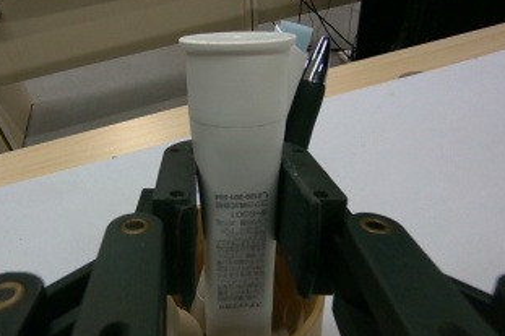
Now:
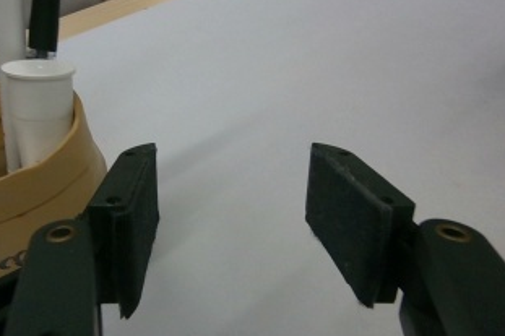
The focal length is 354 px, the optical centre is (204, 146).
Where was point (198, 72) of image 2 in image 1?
[383, 190]
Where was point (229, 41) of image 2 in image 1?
[417, 155]
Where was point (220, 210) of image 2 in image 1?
out of view
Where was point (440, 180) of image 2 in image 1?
out of view
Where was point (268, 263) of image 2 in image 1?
out of view
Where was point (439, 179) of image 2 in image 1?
out of view
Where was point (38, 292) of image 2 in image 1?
on the gripper
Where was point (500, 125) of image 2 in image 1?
out of view
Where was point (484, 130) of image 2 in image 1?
out of view
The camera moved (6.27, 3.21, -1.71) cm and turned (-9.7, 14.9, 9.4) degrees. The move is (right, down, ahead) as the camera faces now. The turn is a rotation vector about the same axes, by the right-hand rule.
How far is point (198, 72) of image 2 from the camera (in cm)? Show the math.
In image 1: (383, 190)
Lens distortion: small
Corrected for the turn = (383, 190) rotated by (9.7, -14.9, -9.4) degrees = (278, 109)
Shift in x = 278 - 198 = 80 px
Pixels from centre = 278 - 204 = 74 px
Depth = (focal length * move right - pixels from centre * move ahead) / shift = (354 * 6.27 - 74 * (-1.71)) / 80 = (2219.58 - (-126.54)) / 80 = 2346.12 / 80 = 29.3 cm
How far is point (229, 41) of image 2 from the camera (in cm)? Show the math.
In image 1: (417, 155)
Lens distortion: small
Corrected for the turn = (417, 155) rotated by (9.7, -14.9, -9.4) degrees = (303, 72)
Shift in x = 303 - 229 = 74 px
Pixels from centre = 303 - 204 = 99 px
Depth = (focal length * move right - pixels from centre * move ahead) / shift = (354 * 6.27 - 99 * (-1.71)) / 74 = (2219.58 - (-169.29)) / 74 = 2388.87 / 74 = 32.3 cm
